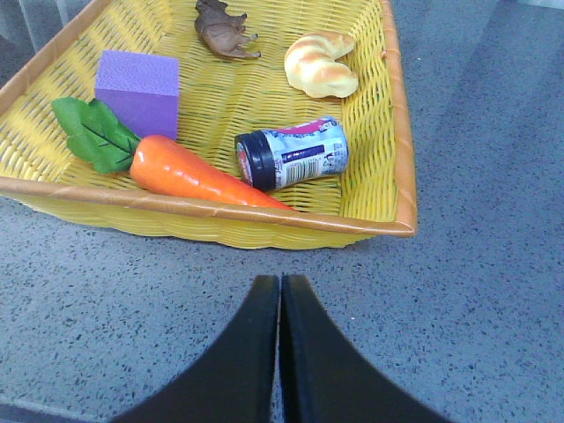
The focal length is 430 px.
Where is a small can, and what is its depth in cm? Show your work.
Location: (286, 156)
Endpoints: (240, 166), (347, 142)
Span in the image = sqrt((347 - 240)**2 + (166 - 142)**2) = 110 px
True span ~ 8.4 cm
Depth = focal length * true span / span in the image = 430 * 8.4 / 110 = 32.8 cm
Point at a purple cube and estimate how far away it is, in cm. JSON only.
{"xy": [137, 84], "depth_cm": 33.1}
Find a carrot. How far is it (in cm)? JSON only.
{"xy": [165, 167], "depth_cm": 31.0}
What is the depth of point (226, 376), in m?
0.068
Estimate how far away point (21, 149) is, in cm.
30.4
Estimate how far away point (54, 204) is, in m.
0.264
